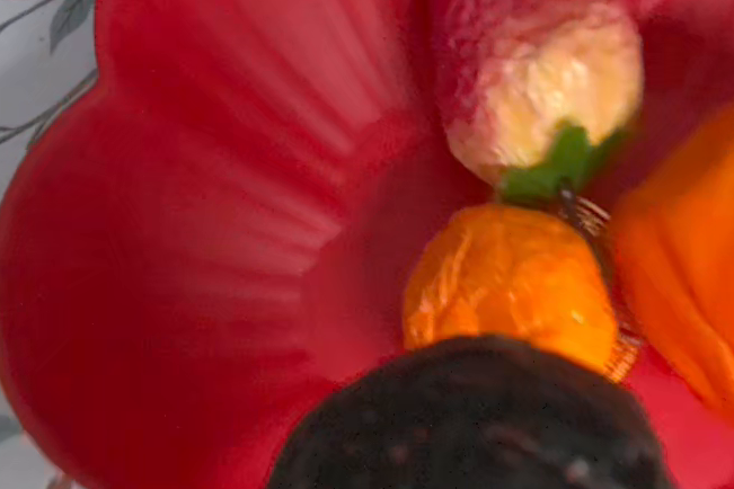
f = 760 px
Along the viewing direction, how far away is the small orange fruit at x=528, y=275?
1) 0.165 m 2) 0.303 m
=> 1)
